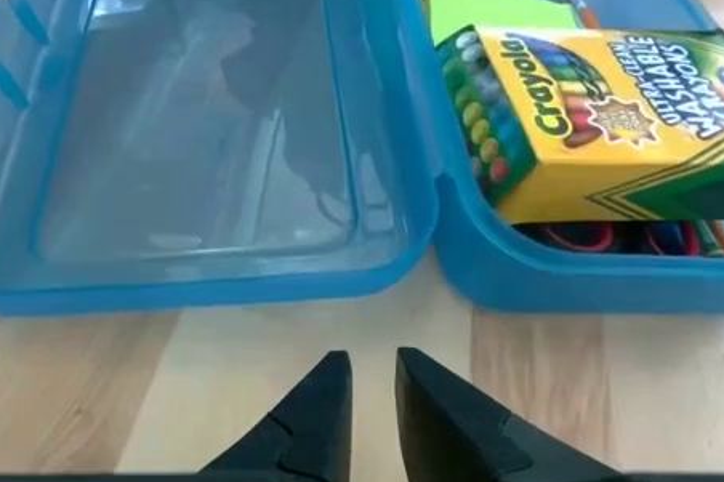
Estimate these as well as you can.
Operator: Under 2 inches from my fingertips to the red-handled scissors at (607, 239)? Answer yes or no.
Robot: no
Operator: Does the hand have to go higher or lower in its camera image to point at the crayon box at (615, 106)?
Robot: up
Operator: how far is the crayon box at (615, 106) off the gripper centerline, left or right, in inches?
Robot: 3.0 inches right
